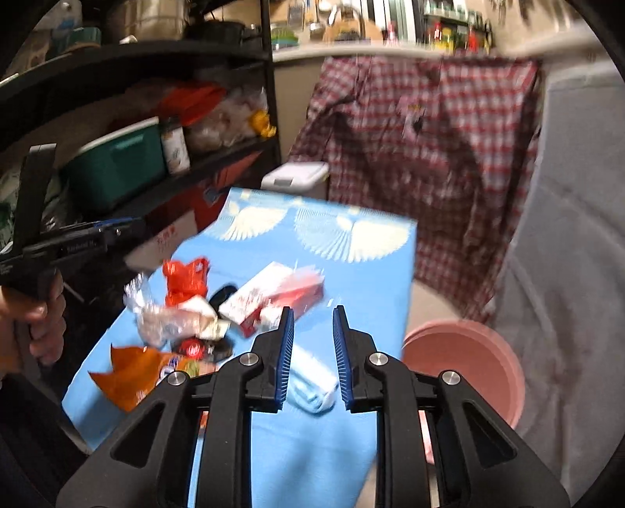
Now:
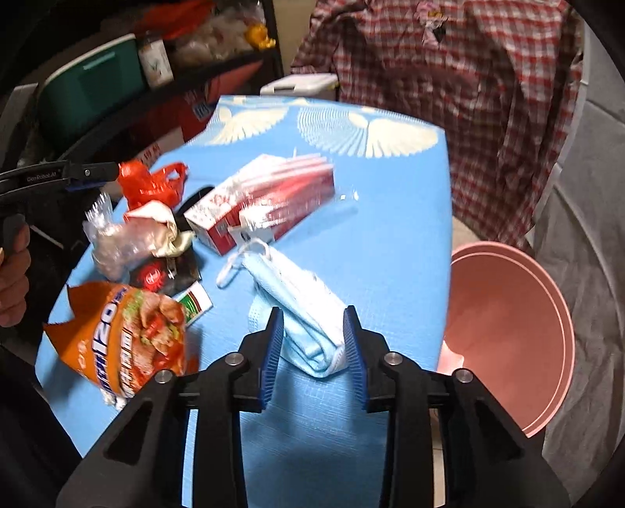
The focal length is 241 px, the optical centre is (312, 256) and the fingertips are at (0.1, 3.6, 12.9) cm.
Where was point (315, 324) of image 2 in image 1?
[312, 383]
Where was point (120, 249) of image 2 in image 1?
[164, 325]
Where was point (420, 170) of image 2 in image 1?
[389, 270]
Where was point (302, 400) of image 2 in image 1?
[302, 428]
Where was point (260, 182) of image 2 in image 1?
[272, 289]
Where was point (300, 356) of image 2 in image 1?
[303, 400]
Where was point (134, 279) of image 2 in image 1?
[177, 349]
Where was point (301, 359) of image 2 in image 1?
[303, 401]
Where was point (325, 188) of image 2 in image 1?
[317, 294]
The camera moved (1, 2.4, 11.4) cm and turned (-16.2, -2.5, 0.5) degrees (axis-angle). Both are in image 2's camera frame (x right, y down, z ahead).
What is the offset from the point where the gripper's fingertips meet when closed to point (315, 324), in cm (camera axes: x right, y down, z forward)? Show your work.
Same point in image 1: (312, 383)
Lens distortion: too large to triangulate
Depth by eye ≈ 12.8 cm
Right of the camera = (x - centre x) × depth / focal length = (315 - 312) × 12.8 / 241 = 0.2 cm
Down from the camera = (y - centre y) × depth / focal length = (324 - 256) × 12.8 / 241 = 3.6 cm
Offset = (right, down, depth) - fingertips = (0.2, 3.6, 12.8) - (0.1, 3.6, 12.9) = (0.1, 0.0, -0.1) cm
Would the fingertips close on that exact spot? yes
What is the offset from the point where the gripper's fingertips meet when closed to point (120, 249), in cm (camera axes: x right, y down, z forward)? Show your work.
Same point in image 1: (164, 325)
Lens distortion: too large to triangulate
Depth by eye ≈ 20.3 cm
Right of the camera ≈ -21.3 cm
Down from the camera ≈ -0.8 cm
Offset = (right, down, depth) - fingertips = (-21.3, -0.8, 20.3) - (0.1, 3.6, 12.9) = (-21.4, -4.4, 7.4) cm
Would the fingertips close on that exact spot? no
